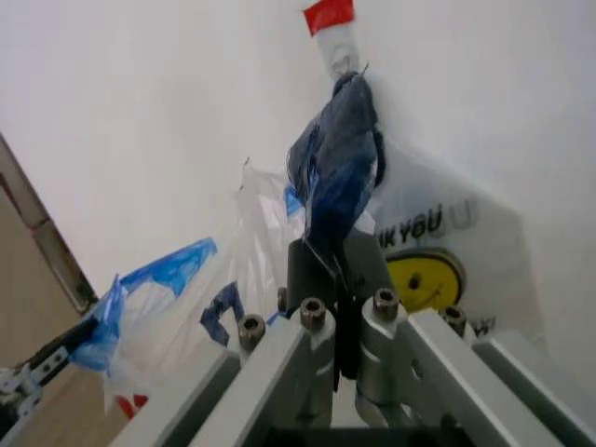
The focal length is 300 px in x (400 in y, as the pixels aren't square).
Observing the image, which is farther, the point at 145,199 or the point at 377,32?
the point at 145,199

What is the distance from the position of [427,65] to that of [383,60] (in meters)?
0.051

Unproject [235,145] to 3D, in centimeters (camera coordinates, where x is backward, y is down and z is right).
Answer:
(-48.4, -9.4, -9.6)

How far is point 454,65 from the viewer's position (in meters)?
0.341

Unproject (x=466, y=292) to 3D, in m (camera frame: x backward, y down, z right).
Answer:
(-0.426, 0.073, 0.242)

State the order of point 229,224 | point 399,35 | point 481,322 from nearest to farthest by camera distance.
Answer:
point 399,35, point 481,322, point 229,224

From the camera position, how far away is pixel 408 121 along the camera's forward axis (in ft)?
1.244

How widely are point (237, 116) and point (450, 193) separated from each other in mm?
312

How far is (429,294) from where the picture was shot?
43.6 cm

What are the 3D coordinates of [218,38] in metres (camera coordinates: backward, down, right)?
(-0.429, -0.198, -0.109)

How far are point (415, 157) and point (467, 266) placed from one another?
0.450 ft

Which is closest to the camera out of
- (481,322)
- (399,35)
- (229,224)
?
(399,35)

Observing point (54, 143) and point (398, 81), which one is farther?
point (54, 143)

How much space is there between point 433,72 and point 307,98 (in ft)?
0.517

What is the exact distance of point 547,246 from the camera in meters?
0.375

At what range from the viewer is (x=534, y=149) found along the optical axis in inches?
13.52

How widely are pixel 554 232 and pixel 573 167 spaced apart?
0.063m

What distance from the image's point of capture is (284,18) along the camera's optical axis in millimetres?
388

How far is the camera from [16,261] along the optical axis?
186.7 centimetres

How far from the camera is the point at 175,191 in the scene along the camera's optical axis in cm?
56.6

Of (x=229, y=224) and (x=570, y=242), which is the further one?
(x=229, y=224)

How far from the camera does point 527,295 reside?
40.3 cm

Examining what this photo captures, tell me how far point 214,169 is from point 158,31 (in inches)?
6.89
